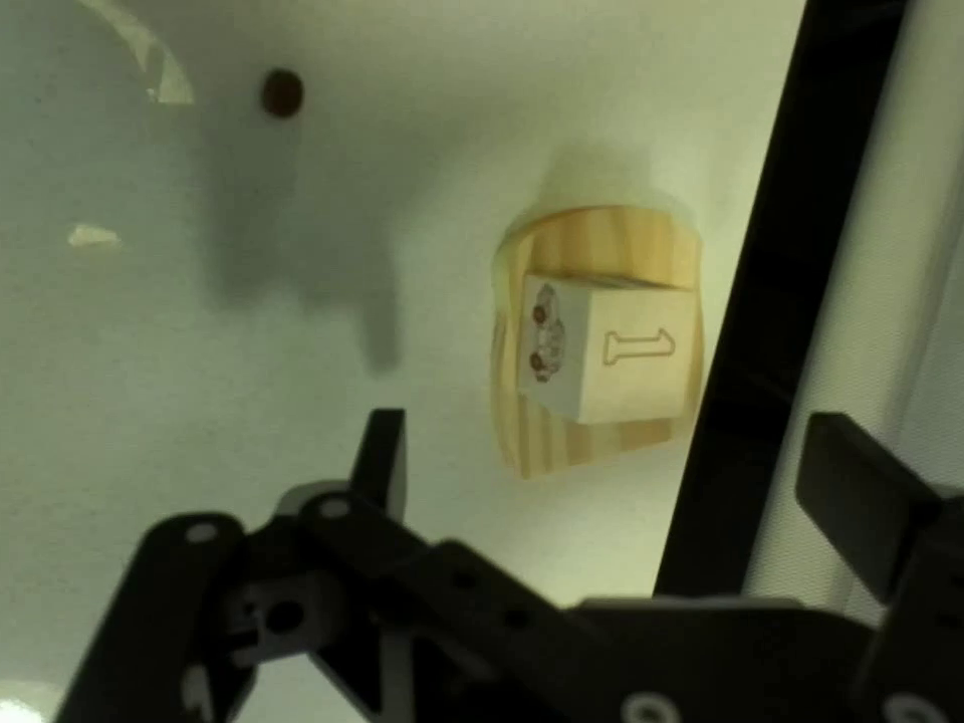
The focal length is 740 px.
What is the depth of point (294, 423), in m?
0.180
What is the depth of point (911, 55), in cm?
25.9
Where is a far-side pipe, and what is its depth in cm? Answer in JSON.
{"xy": [882, 292], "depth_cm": 26.4}
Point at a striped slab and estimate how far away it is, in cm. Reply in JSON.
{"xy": [614, 242], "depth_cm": 19.6}
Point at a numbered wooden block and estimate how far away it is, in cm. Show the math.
Pixel: (614, 345)
Edge pixels: (521, 346), (693, 354)
Size in pixels = √((693 − 521)² + (354 − 346)²) = 172 px
Actual size ≈ 4.2 cm
Depth = focal length × actual size / size in pixels = 740 × 4.2 / 172 = 18.1 cm
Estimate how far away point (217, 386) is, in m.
0.170
